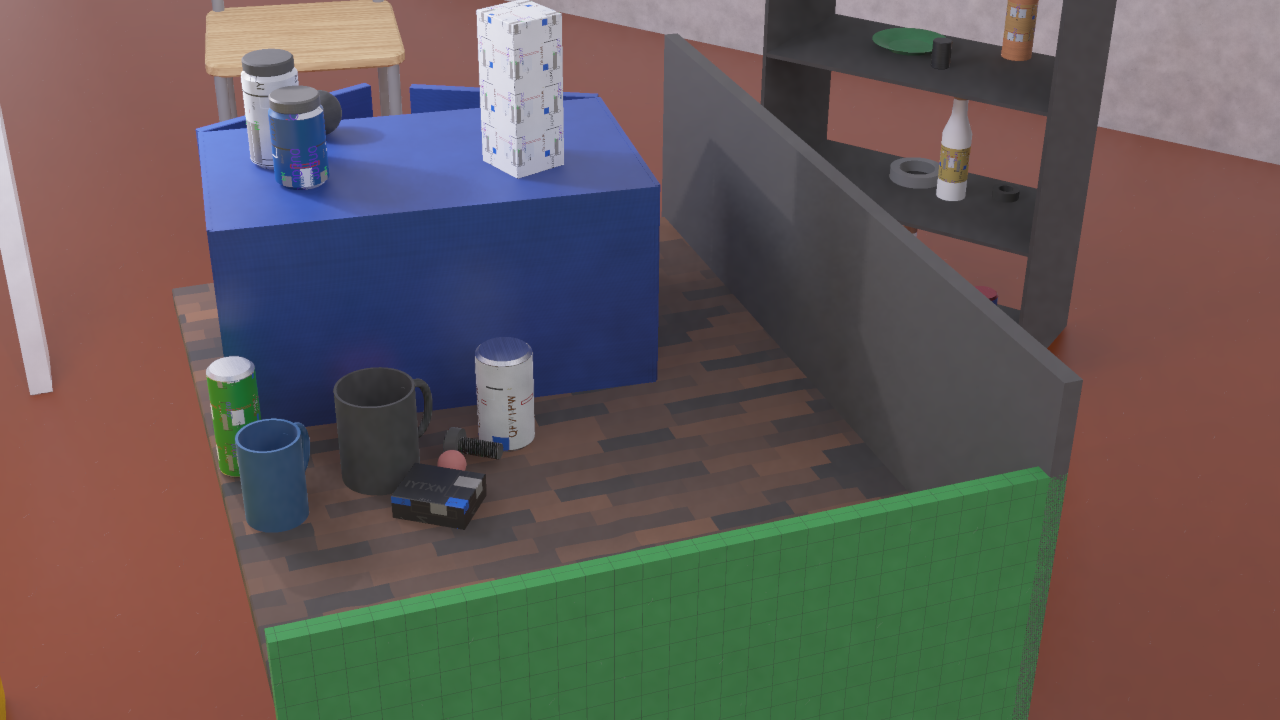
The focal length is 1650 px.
Prompt: What's the grasp width for the can at x=505, y=392 (meters)?
Response: ~0.06 metres.

Prompt: How long do you think the can at x=505, y=392 is (meters)?
Response: ~0.13 metres.

Prompt: Any idea how far the mug at x=379, y=430 is from the ball at x=452, y=460 (meters)?
Response: ~0.10 metres.

Prompt: How far away from the viewer does the can at x=505, y=392 sit (meters)?
Response: ~1.89 metres.

